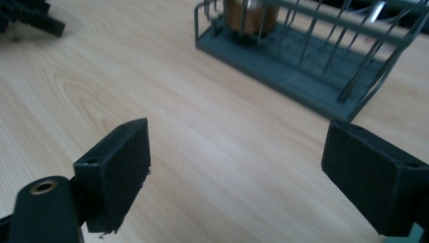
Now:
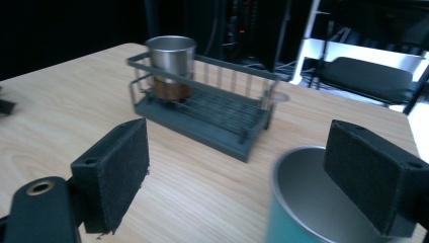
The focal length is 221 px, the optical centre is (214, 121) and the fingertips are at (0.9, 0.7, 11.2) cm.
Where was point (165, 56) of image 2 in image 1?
out of view
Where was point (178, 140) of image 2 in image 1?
[252, 87]
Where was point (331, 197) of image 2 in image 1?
out of view
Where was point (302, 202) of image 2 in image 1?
out of view
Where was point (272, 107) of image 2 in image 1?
[390, 60]
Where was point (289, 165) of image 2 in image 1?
out of view
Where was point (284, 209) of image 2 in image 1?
out of view
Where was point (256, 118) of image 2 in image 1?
[365, 71]
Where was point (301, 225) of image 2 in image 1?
out of view
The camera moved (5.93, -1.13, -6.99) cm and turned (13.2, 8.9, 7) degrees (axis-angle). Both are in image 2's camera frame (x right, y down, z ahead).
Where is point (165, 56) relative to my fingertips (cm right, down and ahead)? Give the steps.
Same point in image 1: out of view, so can't triangulate
Estimated depth ≈ 31.4 cm
Right of the camera = (x − centre x) × depth ÷ focal length = (165 − 214) × 31.4 ÷ 221 = -7.0 cm
Down from the camera = (y − centre y) × depth ÷ focal length = (56 − 121) × 31.4 ÷ 221 = -9.2 cm
Offset = (right, down, depth) − fingertips = (-7.0, -9.2, 31.4) − (0.9, 0.7, 11.2) = (-7.9, -9.9, 20.2) cm
Between the fingers? no
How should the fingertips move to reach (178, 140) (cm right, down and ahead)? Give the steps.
Same point in image 1: (252, 87)
Lens distortion: small
With the camera's turn undone = (252, 87) rotated by (-13.2, -8.9, -7) degrees = (216, 136)
Parallax in x = 216 − 178 = 38 px
Pixels from centre = 216 − 214 = 2 px
Depth = (focal length × move right − pixels from centre × move ahead) ÷ parallax = (221 × 5.93 − 2 × (-6.99)) ÷ 38 = (1310.53 − (-13.98)) ÷ 38 = 1324.51 ÷ 38 = 34.9 cm
Right of the camera = (x − centre x) × depth ÷ focal length = (178 − 214) × 34.9 ÷ 221 = -5.7 cm
Down from the camera = (y − centre y) × depth ÷ focal length = (140 − 121) × 34.9 ÷ 221 = 3.0 cm
Offset = (right, down, depth) − fingertips = (-5.7, 3.0, 34.9) − (0.9, 0.7, 11.2) = (-6.6, 2.3, 23.7) cm
Between the fingers? no
